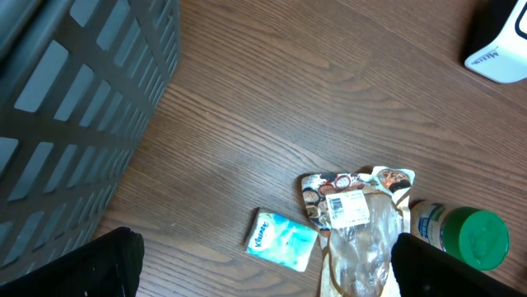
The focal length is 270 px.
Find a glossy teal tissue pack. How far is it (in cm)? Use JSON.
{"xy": [281, 239], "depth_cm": 30.9}
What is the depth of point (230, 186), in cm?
33.3
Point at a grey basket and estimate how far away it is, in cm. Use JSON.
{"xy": [90, 50], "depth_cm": 12.1}
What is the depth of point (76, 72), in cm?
11.7
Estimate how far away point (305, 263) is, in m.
0.314
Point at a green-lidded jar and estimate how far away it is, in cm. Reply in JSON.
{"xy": [465, 230], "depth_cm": 28.8}
